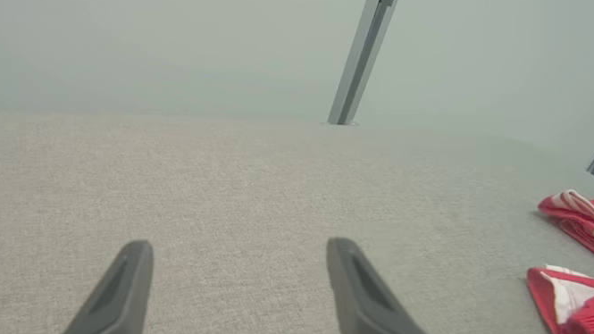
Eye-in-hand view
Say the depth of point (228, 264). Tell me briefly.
Point (228, 264) appears at a camera distance of 10.0 in.
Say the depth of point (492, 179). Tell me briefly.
Point (492, 179) appears at a camera distance of 19.2 in.
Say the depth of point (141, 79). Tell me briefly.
Point (141, 79) appears at a camera distance of 26.0 in.
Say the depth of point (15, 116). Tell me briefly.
Point (15, 116) appears at a camera distance of 14.2 in.
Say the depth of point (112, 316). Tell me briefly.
Point (112, 316) appears at a camera distance of 3.0 in.
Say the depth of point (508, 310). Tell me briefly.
Point (508, 310) appears at a camera distance of 11.9 in.
